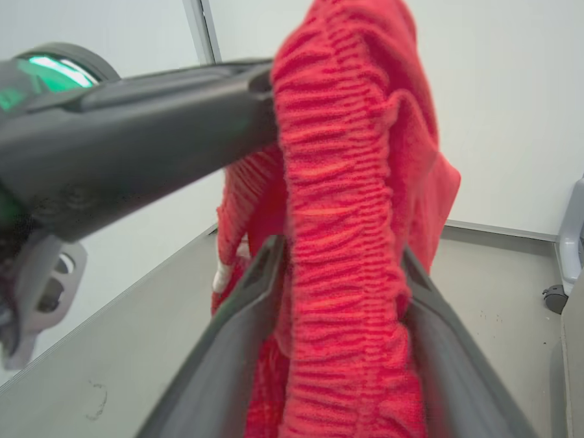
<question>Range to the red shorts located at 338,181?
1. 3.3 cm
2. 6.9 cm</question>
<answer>2</answer>
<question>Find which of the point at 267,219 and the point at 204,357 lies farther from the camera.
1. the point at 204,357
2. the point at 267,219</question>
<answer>2</answer>
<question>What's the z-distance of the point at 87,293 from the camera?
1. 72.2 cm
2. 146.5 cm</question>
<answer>1</answer>
